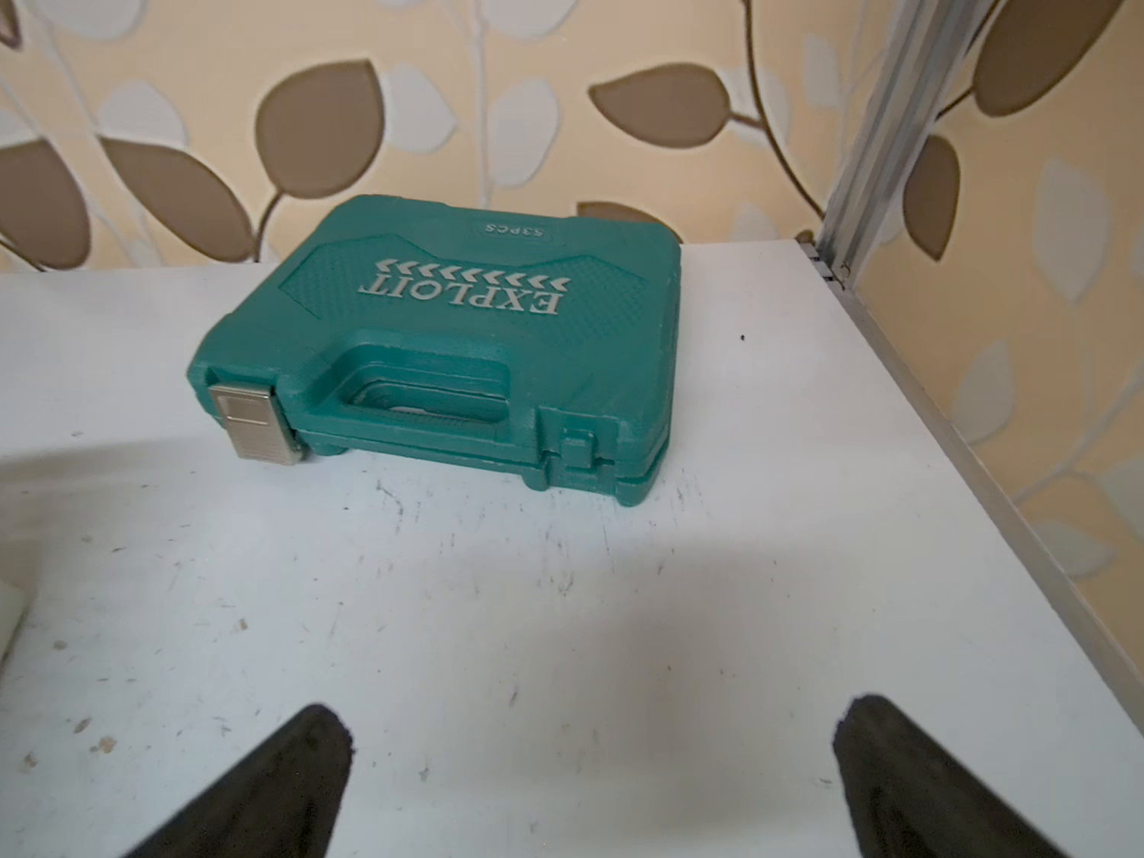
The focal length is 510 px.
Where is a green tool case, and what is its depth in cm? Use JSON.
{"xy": [444, 347], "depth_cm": 26.2}
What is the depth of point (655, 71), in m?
0.362
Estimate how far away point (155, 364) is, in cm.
33.1
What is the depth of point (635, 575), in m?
0.247
